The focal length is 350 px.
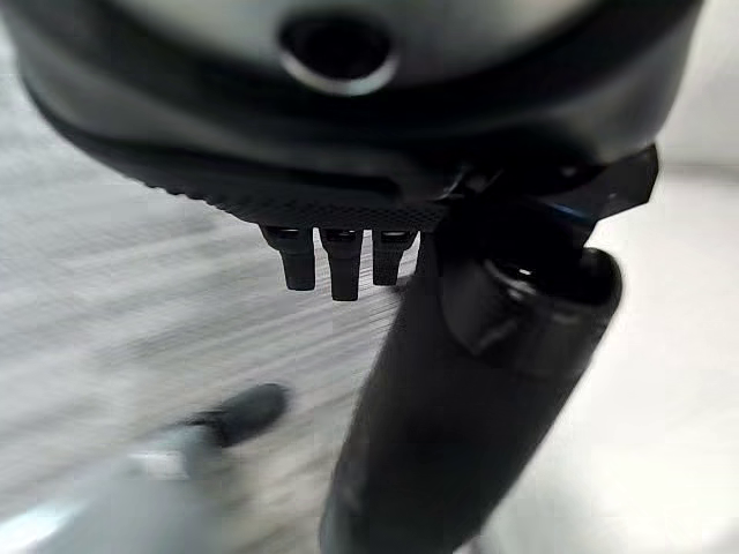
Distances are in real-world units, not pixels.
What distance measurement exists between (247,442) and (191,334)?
0.615 feet

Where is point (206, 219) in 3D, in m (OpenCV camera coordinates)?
(-0.298, -0.118, 0.581)

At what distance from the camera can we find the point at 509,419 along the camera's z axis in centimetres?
8.2

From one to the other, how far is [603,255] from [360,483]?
8.6 cm

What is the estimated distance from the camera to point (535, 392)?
0.08 m

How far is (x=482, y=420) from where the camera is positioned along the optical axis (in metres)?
0.08

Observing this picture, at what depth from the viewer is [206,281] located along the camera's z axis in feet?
1.85

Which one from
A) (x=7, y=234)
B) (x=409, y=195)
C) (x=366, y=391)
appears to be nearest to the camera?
(x=409, y=195)

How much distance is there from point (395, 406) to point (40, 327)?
633mm

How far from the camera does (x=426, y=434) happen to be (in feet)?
0.28

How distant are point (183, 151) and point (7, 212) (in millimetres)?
690

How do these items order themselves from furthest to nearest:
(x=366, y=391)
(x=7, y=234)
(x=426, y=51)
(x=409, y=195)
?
(x=7, y=234) → (x=366, y=391) → (x=409, y=195) → (x=426, y=51)

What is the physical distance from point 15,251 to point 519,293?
2.316ft

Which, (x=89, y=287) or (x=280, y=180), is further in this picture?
(x=89, y=287)

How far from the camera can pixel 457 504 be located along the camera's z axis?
95mm

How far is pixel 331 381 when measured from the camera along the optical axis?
588mm

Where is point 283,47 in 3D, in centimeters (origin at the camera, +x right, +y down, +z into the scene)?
(-1.3, -3.1, 4.4)

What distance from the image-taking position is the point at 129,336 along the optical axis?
1.701 feet

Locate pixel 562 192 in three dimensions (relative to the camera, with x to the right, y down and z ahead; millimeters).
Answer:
(33, -19, 66)

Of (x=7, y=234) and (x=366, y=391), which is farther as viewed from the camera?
(x=7, y=234)

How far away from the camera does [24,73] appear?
4.8 centimetres

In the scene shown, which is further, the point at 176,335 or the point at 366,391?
the point at 176,335
